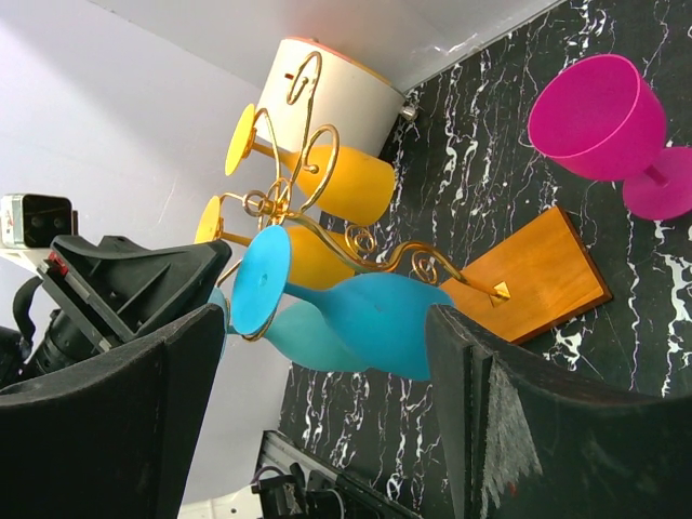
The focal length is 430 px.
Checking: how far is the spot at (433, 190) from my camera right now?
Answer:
The camera is 69 cm from the spot at (433, 190).
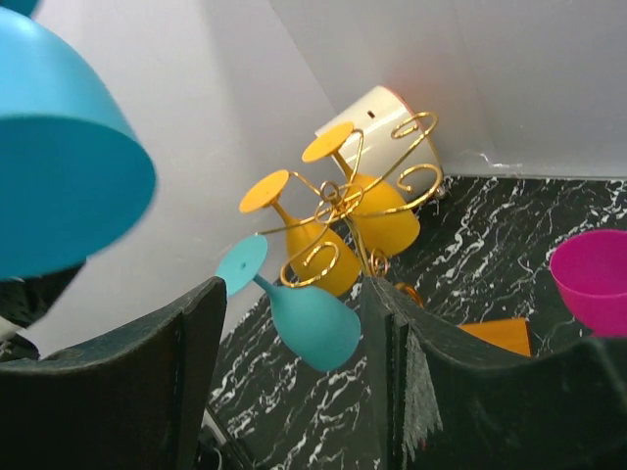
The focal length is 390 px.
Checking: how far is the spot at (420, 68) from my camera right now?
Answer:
The camera is 76 cm from the spot at (420, 68).
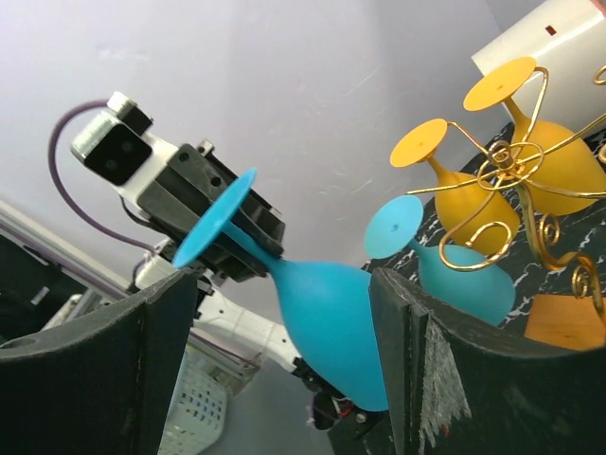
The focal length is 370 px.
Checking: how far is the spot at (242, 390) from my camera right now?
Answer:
The camera is 97 cm from the spot at (242, 390).
